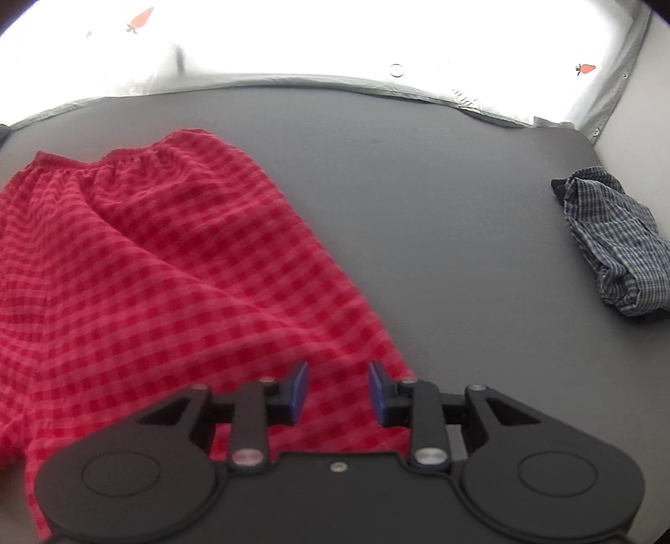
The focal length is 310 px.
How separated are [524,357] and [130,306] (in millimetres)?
295

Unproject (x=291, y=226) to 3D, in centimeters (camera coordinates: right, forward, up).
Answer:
(-3.4, 20.5, 4.3)

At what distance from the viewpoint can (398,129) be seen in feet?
1.318

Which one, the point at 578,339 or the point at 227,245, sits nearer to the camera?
the point at 227,245

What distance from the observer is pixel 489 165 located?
39.2 cm

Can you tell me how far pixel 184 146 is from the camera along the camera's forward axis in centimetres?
24.3

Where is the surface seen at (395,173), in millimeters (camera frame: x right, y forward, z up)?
(62, 333, 133)

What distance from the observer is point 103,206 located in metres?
0.187

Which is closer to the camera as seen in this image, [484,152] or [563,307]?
[563,307]

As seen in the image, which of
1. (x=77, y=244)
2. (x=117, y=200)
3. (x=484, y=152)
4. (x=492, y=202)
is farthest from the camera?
(x=484, y=152)

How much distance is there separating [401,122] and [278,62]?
0.778ft

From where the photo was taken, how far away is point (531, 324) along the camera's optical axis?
0.246 metres

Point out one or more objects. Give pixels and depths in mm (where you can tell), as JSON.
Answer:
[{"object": "folded blue plaid garment", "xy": [616, 242]}, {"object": "table", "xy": [440, 209], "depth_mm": 310}]

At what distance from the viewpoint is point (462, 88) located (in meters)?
0.476

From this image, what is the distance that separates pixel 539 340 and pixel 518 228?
0.148 metres

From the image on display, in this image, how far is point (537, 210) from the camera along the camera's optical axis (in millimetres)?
352

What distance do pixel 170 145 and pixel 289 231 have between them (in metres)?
0.165

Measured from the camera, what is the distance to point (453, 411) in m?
0.084
